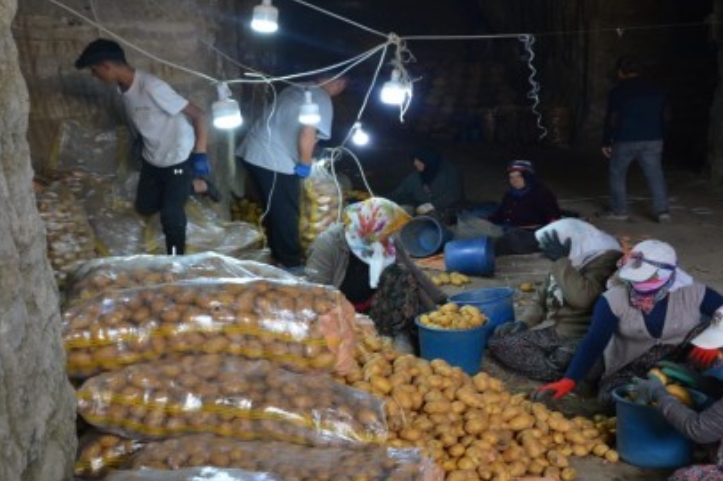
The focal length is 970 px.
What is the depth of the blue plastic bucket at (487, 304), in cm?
618.4
